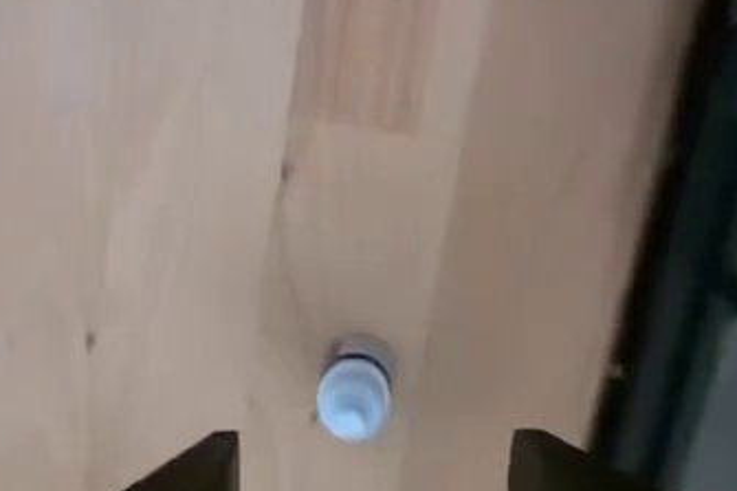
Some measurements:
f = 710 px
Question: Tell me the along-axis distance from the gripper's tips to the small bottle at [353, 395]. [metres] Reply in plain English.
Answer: The small bottle at [353, 395]: 0.059 m.

